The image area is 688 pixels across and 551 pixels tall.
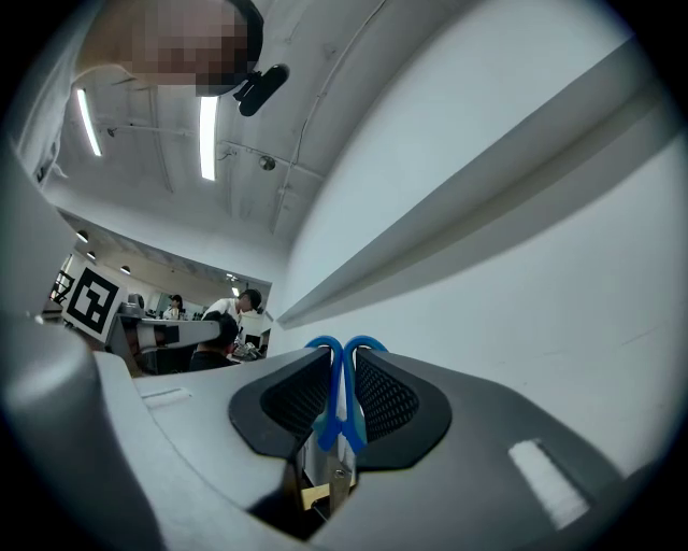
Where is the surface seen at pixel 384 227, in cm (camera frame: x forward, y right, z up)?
(48.5, 11.8, 13.1)

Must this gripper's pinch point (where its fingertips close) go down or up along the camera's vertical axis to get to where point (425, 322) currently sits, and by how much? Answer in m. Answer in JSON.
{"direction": "down", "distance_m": 0.103}

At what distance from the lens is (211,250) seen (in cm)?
230.0

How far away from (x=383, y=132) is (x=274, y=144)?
1.68 m

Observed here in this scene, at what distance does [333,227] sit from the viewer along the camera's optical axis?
0.97 m

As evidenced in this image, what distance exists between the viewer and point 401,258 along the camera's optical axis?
603 mm

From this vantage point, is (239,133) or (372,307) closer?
(372,307)

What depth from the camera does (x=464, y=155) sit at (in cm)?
26.7

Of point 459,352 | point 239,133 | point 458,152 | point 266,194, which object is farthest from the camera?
point 266,194

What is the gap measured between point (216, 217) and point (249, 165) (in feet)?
4.50

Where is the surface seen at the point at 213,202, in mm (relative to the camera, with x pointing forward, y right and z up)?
(2523, -2594, 1315)

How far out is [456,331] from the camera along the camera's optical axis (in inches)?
13.87

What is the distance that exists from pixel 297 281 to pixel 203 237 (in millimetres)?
2255

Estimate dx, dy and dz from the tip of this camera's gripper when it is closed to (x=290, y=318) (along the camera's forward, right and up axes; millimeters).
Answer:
(1947, -728, -586)

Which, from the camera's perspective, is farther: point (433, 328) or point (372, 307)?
point (372, 307)

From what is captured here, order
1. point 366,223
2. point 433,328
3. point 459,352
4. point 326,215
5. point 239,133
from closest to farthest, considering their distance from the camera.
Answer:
1. point 459,352
2. point 433,328
3. point 366,223
4. point 326,215
5. point 239,133

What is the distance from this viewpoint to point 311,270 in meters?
1.16

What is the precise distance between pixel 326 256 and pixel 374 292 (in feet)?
1.22

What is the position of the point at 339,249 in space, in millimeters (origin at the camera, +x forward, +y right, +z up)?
(777, -33, 101)

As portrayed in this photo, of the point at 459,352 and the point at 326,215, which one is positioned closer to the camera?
the point at 459,352

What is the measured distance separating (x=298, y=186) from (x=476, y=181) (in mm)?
2156

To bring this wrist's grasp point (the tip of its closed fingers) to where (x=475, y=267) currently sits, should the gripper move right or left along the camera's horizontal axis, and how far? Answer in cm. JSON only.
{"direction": "right", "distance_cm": 33.6}

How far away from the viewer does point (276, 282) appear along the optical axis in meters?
2.74

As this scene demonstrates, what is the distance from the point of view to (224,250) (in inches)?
95.55

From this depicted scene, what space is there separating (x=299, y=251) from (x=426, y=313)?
1.72 m

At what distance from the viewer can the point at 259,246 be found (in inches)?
109.74

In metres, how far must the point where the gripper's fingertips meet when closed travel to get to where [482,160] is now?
0.43
